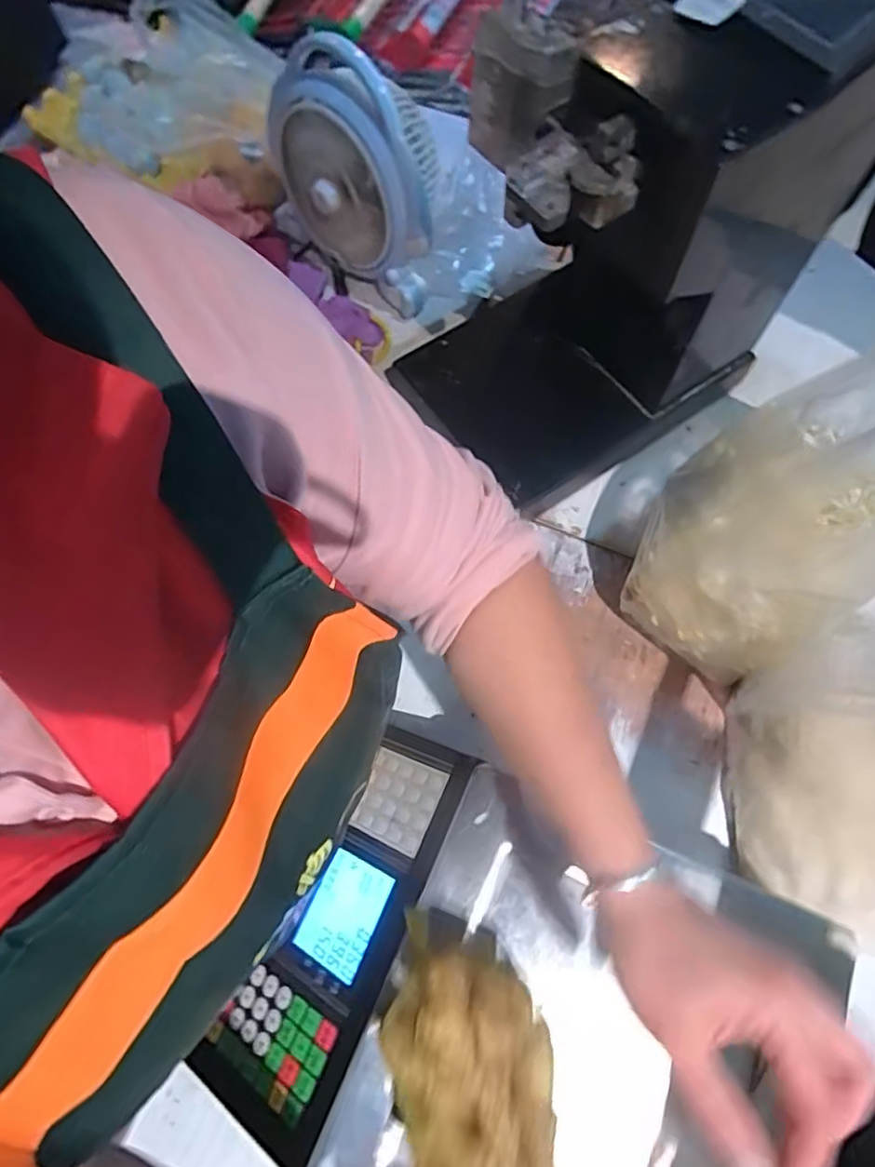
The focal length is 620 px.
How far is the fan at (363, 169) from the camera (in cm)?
75.1
